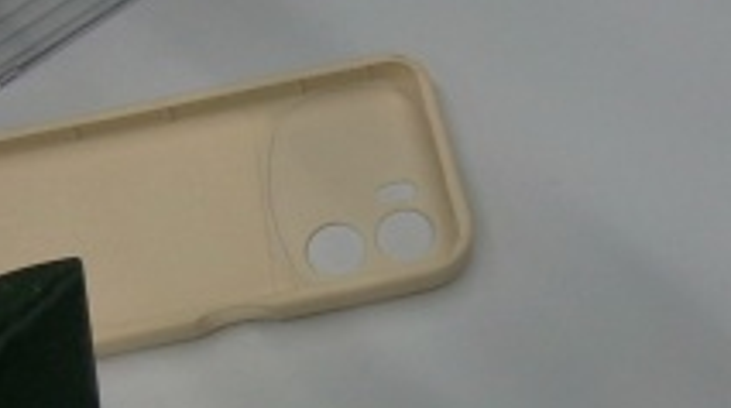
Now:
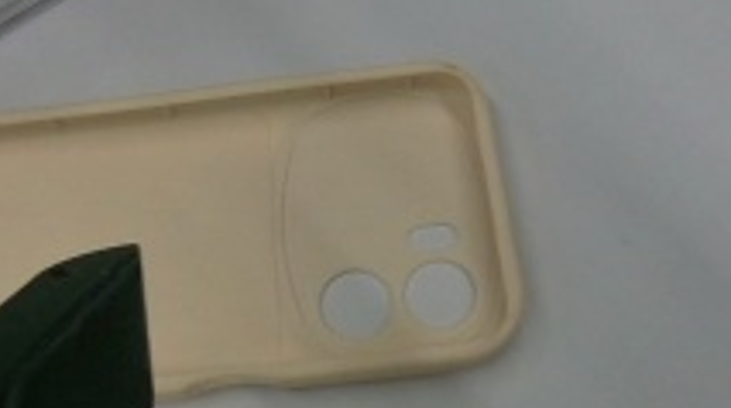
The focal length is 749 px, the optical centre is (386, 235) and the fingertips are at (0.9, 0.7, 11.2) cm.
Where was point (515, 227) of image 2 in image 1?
[463, 176]
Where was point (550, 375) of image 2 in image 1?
[500, 285]
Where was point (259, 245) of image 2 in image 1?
[250, 211]
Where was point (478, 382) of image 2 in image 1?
[441, 298]
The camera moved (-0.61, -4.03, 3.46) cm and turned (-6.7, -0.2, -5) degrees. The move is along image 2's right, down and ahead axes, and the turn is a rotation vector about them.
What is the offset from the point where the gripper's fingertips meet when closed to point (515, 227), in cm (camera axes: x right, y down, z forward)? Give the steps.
Same point in image 1: (463, 176)
Lens distortion: small
Corrected for the turn = (463, 176) rotated by (6.7, 0.2, 5) degrees = (476, 94)
Shift in y = 94 - 227 = -133 px
Pixels from centre = 94 - 235 = -141 px
Depth = (focal length × move down - pixels from centre × move ahead) / shift = (749 × (-4.03) - (-141) × 3.46) / (-133) = (-3018.47 - (-487.86)) / (-133) = -2530.61 / (-133) = 19.0 cm
Right of the camera = (x - centre x) × depth / focal length = (515 - 386) × 19.0 / 749 = 3.3 cm
Down from the camera = (y - centre y) × depth / focal length = (227 - 235) × 19.0 / 749 = -0.2 cm
From the fingertips = (right, down, depth) - fingertips = (3.3, -0.2, 19.0) - (0.9, 0.7, 11.2) = (2.4, -0.9, 7.8) cm
Between the fingers? no
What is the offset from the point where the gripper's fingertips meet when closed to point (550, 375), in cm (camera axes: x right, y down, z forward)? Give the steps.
Same point in image 1: (500, 285)
Lens distortion: small
Corrected for the turn = (500, 285) rotated by (6.7, 0.2, 5) degrees = (502, 207)
Shift in y = 207 - 375 = -168 px
Pixels from centre = 207 - 235 = -28 px
Depth = (focal length × move down - pixels from centre × move ahead) / shift = (749 × (-4.03) - (-28) × 3.46) / (-168) = (-3018.47 - (-96.88)) / (-168) = -2921.59 / (-168) = 17.4 cm
Right of the camera = (x - centre x) × depth / focal length = (550 - 386) × 17.4 / 749 = 3.8 cm
Down from the camera = (y - centre y) × depth / focal length = (375 - 235) × 17.4 / 749 = 3.3 cm
From the fingertips = (right, down, depth) - fingertips = (3.8, 3.3, 17.4) - (0.9, 0.7, 11.2) = (2.9, 2.6, 6.2) cm
Between the fingers? no
